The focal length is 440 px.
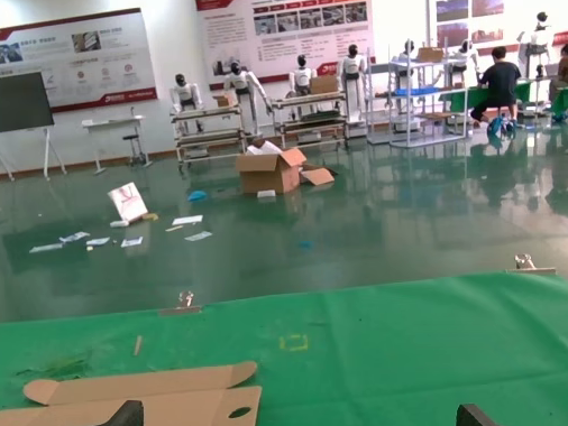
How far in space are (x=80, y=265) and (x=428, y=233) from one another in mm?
2554

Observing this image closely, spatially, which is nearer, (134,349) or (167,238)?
(134,349)

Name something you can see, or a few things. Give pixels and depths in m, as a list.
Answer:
- holed lid (207, 411): 0.470 m

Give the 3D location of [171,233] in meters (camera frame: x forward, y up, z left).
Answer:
(3.709, -0.177, 0.957)

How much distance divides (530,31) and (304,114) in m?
3.525

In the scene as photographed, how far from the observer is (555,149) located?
5.261 m

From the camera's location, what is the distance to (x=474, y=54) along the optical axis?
21.579ft

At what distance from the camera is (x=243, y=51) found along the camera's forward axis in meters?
7.088

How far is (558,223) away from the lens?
3117 millimetres

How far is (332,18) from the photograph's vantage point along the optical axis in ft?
23.086

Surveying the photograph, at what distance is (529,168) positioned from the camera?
4.600 metres

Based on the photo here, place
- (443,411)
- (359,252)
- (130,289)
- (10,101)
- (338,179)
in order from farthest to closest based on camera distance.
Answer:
1. (10,101)
2. (338,179)
3. (359,252)
4. (130,289)
5. (443,411)

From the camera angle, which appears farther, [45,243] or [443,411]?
[45,243]

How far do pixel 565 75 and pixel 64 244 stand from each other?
5489mm

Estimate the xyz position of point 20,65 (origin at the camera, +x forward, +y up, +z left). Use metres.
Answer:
(6.528, 2.221, 3.958)

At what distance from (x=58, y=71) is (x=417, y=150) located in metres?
5.447

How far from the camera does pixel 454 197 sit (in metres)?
3.917

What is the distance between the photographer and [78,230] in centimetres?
400.9
